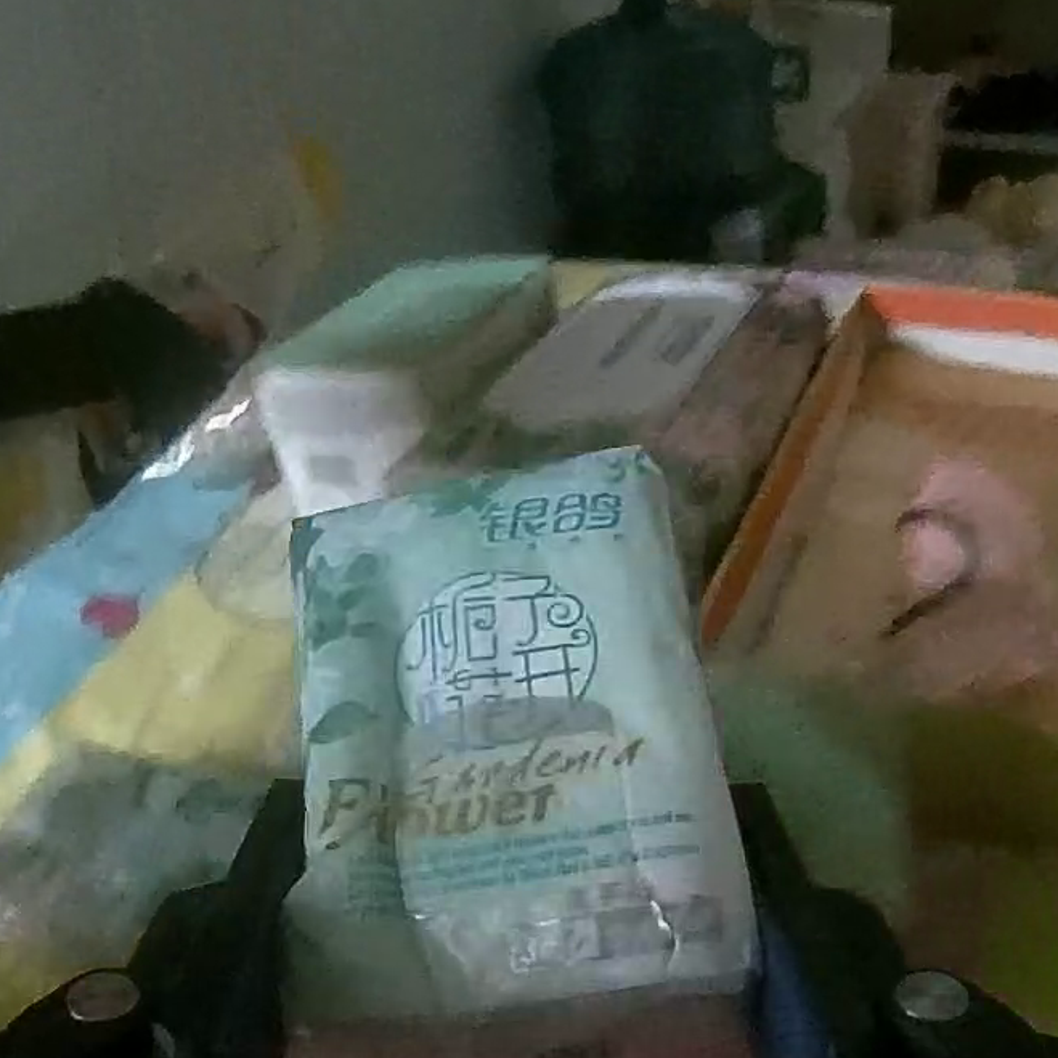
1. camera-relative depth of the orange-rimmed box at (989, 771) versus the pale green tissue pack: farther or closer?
farther
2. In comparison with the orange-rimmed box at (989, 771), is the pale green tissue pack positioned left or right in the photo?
left
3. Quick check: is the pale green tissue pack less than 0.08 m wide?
Yes
